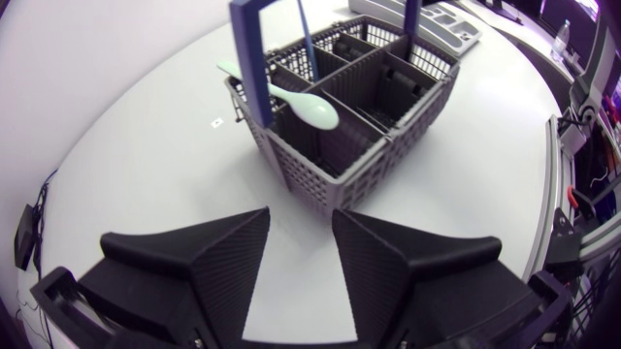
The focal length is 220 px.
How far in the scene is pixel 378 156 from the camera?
169 millimetres

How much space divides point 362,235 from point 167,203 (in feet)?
0.939

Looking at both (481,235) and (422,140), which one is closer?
(481,235)

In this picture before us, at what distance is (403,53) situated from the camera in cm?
26.7

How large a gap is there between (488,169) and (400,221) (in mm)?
173

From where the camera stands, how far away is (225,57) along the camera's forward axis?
0.438 metres

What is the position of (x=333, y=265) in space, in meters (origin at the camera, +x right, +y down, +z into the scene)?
(0.033, 0.111, 0.207)

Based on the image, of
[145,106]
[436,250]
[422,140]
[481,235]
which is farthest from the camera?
[145,106]

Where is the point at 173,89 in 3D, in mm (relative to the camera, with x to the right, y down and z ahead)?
(-278, -149, 403)

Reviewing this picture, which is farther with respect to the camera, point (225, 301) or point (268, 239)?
point (268, 239)

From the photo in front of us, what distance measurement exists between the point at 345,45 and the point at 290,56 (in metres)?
0.086

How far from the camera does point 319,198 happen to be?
195 mm

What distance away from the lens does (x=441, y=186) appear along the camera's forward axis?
236 mm

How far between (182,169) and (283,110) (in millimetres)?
188

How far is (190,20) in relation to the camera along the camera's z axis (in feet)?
1.590

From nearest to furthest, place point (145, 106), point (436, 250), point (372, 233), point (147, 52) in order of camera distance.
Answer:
point (436, 250) → point (372, 233) → point (145, 106) → point (147, 52)

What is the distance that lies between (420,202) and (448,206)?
4.1cm

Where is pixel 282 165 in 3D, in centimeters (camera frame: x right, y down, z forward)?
(-1.8, 0.7, 21.1)

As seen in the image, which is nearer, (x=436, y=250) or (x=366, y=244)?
(x=436, y=250)

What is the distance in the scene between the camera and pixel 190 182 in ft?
0.909

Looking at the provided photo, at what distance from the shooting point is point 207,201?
26.0 cm

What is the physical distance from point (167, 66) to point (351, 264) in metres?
0.615

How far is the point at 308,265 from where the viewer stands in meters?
0.210
